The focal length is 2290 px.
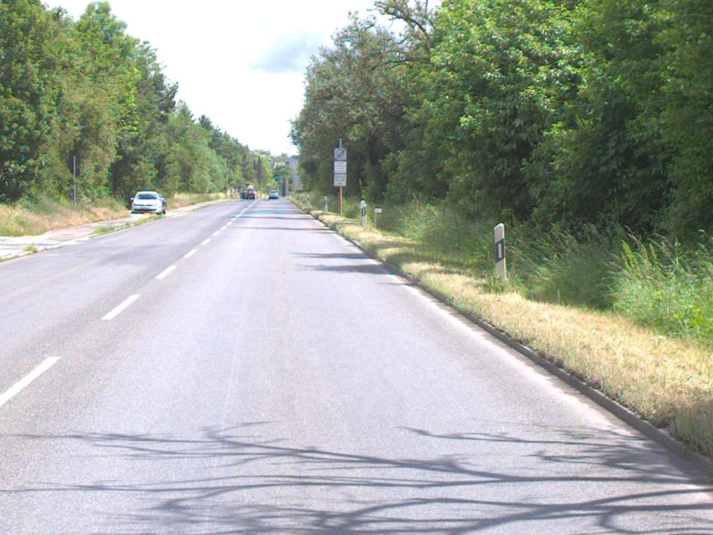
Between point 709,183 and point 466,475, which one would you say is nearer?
point 466,475

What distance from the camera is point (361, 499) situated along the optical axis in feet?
37.5

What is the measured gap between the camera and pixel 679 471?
41.8ft

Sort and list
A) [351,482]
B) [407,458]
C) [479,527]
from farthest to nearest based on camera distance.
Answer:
[407,458] → [351,482] → [479,527]

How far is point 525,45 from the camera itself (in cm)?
4239

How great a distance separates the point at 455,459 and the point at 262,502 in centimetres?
220

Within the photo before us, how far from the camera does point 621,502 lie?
1144 centimetres

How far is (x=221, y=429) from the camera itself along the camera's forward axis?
14.7 m

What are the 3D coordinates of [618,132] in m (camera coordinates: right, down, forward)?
(4.40, -2.26, 38.51)

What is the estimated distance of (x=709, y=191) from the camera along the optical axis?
119 ft

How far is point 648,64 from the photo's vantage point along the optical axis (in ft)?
118

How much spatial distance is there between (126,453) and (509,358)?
8260mm

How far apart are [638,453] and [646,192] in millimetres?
26104

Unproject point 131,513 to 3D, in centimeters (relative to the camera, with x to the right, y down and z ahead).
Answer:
(-107, 116, 1084)

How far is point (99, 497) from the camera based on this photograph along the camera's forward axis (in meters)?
11.4

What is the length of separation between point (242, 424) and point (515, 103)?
91.8 ft

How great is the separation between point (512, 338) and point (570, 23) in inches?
746

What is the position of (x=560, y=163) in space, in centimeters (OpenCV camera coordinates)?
(390, -198, 4373)

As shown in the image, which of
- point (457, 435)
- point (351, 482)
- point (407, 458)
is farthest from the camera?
point (457, 435)

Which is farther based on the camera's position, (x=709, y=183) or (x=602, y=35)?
(x=602, y=35)

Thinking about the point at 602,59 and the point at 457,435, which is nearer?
the point at 457,435

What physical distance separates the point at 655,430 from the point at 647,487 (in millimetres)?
2675

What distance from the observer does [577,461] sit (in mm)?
13108
